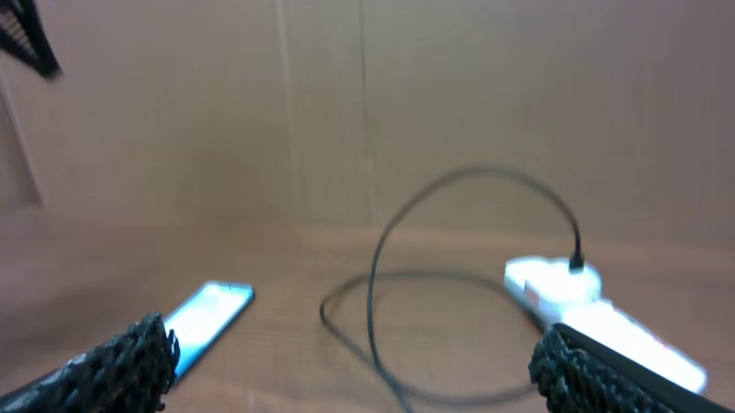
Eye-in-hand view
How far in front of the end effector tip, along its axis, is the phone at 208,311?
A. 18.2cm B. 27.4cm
B.
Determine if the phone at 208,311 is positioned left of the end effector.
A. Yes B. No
A.
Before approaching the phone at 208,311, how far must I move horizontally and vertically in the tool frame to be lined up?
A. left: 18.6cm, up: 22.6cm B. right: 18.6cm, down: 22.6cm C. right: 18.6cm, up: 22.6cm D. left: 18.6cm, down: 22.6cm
D.
